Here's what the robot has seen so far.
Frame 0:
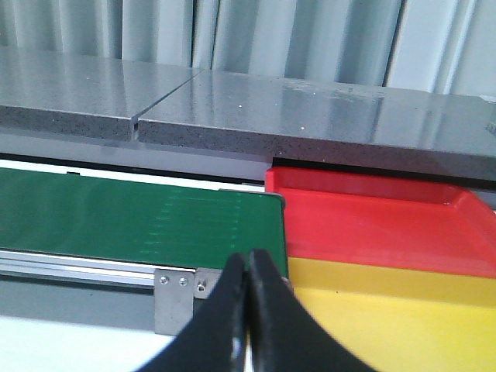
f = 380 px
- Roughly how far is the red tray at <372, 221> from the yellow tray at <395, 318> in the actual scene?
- My estimate is 19.7 cm.
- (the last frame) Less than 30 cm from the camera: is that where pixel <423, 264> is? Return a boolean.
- False
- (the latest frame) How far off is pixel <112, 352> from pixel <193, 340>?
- Somewhere around 28.7 cm.
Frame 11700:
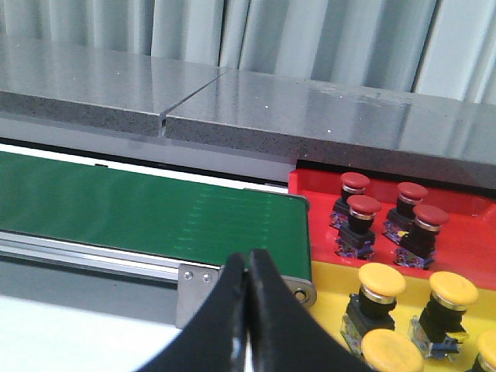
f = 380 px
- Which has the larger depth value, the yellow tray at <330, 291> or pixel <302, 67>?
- Pixel <302, 67> is further.
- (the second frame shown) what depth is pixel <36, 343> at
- Its depth is about 31.2 cm.
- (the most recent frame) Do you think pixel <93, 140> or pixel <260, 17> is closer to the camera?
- The nearer one is pixel <93, 140>.
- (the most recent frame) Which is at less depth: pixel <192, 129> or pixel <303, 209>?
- Pixel <303, 209> is the nearer one.
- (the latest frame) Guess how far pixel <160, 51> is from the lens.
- 124.1 cm.
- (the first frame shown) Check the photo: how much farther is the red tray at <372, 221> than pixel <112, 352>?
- It's 23.8 cm farther away.
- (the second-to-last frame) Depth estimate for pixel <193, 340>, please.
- I'd say 7.0 cm.
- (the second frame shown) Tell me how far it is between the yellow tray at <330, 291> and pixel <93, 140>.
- I'd say 46.6 cm.
